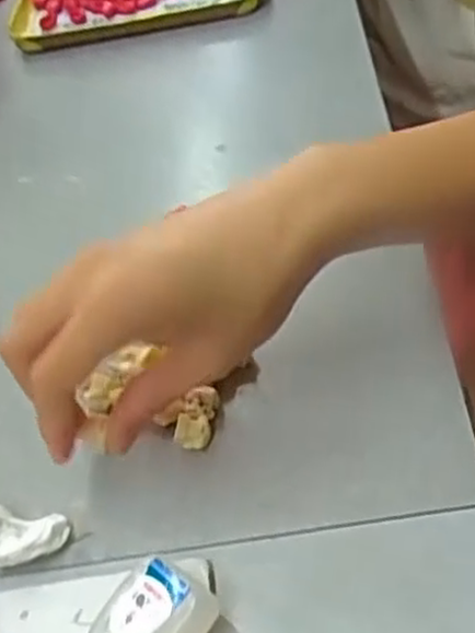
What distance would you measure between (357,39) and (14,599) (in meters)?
0.42

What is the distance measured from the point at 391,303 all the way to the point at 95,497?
16.5cm

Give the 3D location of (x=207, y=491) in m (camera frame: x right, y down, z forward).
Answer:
(-0.013, 0.075, 0.345)

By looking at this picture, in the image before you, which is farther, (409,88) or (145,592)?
(409,88)

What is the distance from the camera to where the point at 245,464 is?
352mm

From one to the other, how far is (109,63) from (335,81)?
171 mm

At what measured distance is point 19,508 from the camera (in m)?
0.35

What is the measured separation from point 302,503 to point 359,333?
0.10 m

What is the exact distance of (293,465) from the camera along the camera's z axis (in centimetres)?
35.1

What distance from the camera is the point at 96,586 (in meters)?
0.32

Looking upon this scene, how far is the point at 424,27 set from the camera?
88.9 centimetres

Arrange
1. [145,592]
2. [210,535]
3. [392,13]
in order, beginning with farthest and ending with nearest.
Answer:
[392,13] > [210,535] > [145,592]

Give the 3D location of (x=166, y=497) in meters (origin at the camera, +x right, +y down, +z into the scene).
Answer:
(-0.030, 0.078, 0.346)

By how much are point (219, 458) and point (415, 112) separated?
0.67 meters

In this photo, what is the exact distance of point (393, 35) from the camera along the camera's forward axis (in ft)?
2.96

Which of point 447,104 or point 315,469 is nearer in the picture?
point 315,469

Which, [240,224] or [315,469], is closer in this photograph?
[240,224]

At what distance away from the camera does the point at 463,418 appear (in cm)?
34.3

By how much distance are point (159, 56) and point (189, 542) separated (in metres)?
0.40

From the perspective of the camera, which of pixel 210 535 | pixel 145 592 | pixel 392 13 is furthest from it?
pixel 392 13

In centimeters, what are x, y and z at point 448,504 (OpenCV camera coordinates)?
(8.4, 7.5, 31.6)

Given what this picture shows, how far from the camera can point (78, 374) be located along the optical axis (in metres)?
0.31

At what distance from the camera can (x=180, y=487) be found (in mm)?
348
